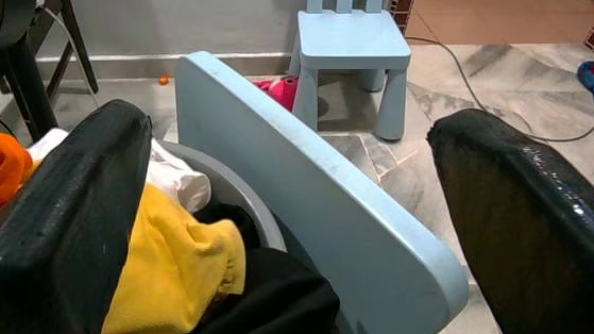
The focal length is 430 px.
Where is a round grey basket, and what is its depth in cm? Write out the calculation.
Position in the image: (231, 190)
Edge pixels: (218, 200), (241, 178)
Size in pixels = √((241 - 218)² + (200 - 178)²) = 32 px
Real size ≈ 3.2 cm
Distance = focal length × real size / size in pixels = 430 × 3.2 / 32 = 43.0 cm
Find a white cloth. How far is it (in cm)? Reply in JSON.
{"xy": [188, 186], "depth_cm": 37.6}
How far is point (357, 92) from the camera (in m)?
1.480
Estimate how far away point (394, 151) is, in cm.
127.7
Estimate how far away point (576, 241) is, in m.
0.061
